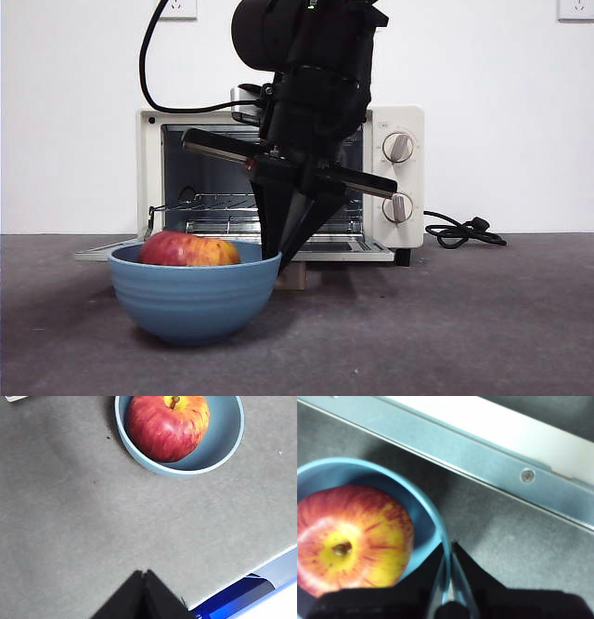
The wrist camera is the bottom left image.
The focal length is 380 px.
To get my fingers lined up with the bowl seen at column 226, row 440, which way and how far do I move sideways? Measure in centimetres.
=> right: 7.7 cm
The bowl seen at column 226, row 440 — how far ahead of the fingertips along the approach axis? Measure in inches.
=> 9.5 in
